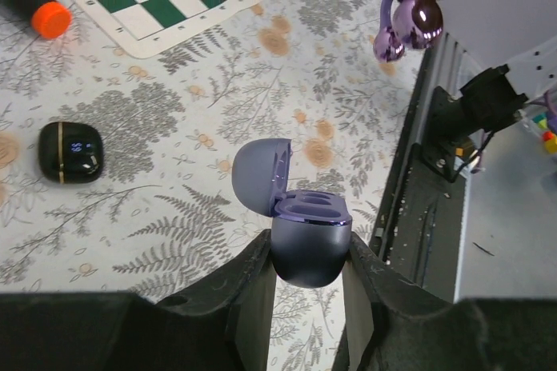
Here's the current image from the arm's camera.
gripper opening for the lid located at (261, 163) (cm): 1.8
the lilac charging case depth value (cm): 11.0
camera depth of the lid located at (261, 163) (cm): 10.9
